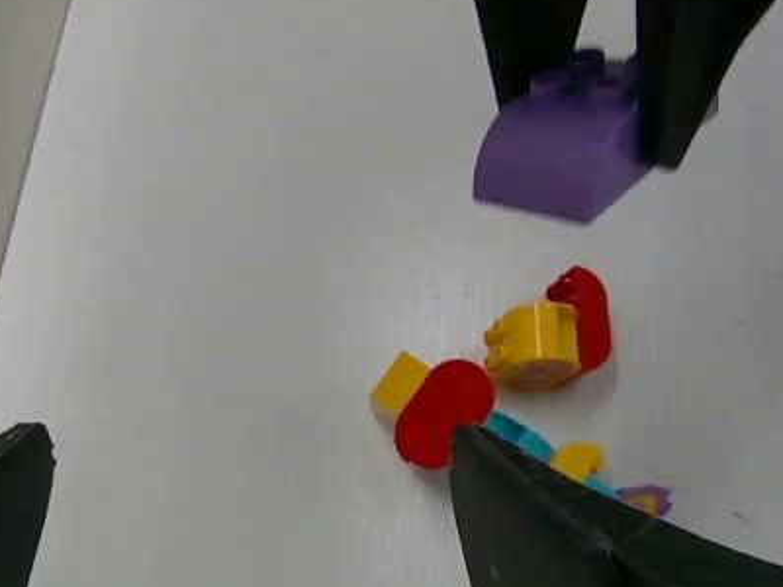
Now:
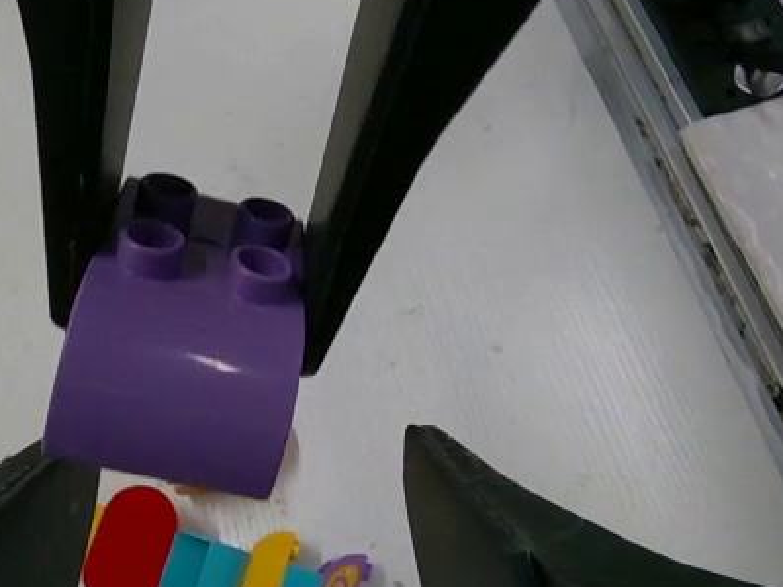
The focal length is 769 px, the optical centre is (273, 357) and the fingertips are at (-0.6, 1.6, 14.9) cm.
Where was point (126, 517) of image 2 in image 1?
[446, 387]
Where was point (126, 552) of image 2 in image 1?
[441, 417]
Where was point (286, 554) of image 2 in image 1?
[589, 466]
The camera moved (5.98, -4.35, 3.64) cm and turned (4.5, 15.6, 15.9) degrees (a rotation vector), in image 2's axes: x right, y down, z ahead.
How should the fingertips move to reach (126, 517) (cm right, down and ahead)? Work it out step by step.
Same point in image 1: (446, 387)
Lens distortion: small
Without the rotation = (446, 387) rotated by (-4.5, -15.6, -15.9) degrees = (246, 427)
Parallax in x = 246 − 126 = 120 px
Pixels from centre = 246 − 273 = -27 px
Depth = (focal length × move right − pixels from centre × move ahead) ÷ parallax = (769 × 5.98 − (-27) × 3.64) ÷ 120 = (4598.62 − (-98.28)) ÷ 120 = 4696.9 ÷ 120 = 39.1 cm
Right of the camera = (x − centre x) × depth ÷ focal length = (126 − 273) × 39.1 ÷ 769 = -7.5 cm
Down from the camera = (y − centre y) × depth ÷ focal length = (517 − 357) × 39.1 ÷ 769 = 8.1 cm
Offset = (right, down, depth) − fingertips = (-7.5, 8.1, 39.1) − (-0.6, 1.6, 14.9) = (-6.9, 6.5, 24.2) cm
Between the fingers? no
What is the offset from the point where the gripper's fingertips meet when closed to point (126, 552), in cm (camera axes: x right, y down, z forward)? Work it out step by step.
Same point in image 1: (441, 417)
Lens distortion: small
Without the rotation = (441, 417) rotated by (-4.5, -15.6, -15.9) degrees = (250, 457)
Parallax in x = 250 − 126 = 124 px
Pixels from centre = 250 − 273 = -23 px
Depth = (focal length × move right − pixels from centre × move ahead) ÷ parallax = (769 × 5.98 − (-23) × 3.64) ÷ 124 = (4598.62 − (-83.72)) ÷ 124 = 4682.34 ÷ 124 = 37.8 cm
Right of the camera = (x − centre x) × depth ÷ focal length = (126 − 273) × 37.8 ÷ 769 = -7.2 cm
Down from the camera = (y − centre y) × depth ÷ focal length = (552 − 357) × 37.8 ÷ 769 = 9.6 cm
Offset = (right, down, depth) − fingertips = (-7.2, 9.6, 37.8) − (-0.6, 1.6, 14.9) = (-6.6, 8.0, 22.9) cm
Between the fingers? no
